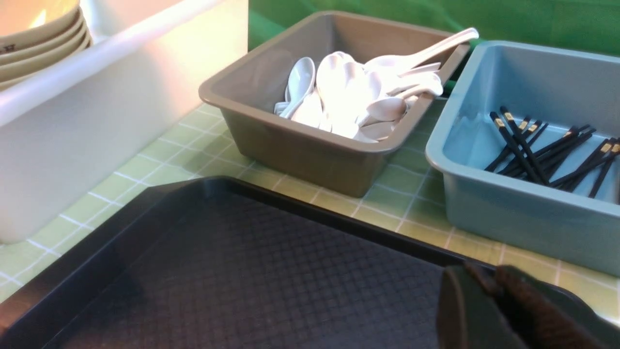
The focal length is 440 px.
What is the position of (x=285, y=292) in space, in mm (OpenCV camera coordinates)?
(-28, 93, 374)

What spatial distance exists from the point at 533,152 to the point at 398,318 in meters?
0.283

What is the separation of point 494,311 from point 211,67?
0.580 meters

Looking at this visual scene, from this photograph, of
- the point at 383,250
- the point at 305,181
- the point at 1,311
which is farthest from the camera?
the point at 305,181

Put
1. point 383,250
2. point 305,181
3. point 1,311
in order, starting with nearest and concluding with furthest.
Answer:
point 1,311, point 383,250, point 305,181

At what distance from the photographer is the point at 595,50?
1.740 feet

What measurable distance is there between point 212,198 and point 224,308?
0.143 metres

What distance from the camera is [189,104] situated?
59.1 centimetres

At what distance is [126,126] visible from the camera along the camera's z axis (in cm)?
49.4

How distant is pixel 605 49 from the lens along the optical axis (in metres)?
0.524

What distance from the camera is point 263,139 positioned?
47.2 centimetres

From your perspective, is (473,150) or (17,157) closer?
(17,157)

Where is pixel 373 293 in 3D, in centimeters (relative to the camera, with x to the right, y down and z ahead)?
(4.6, 9.4, 37.1)

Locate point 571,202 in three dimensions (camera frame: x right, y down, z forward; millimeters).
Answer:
(189, 15, 330)

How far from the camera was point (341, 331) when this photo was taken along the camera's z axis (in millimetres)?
345

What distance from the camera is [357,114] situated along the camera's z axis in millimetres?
505

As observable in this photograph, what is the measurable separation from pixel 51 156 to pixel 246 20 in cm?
35.1

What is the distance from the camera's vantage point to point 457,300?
9.7 centimetres

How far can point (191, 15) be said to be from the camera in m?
0.517

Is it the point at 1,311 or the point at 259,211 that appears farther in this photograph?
the point at 259,211

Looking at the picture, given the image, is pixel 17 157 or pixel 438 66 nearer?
pixel 17 157

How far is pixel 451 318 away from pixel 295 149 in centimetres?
36.4

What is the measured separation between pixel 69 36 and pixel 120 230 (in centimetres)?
19.9
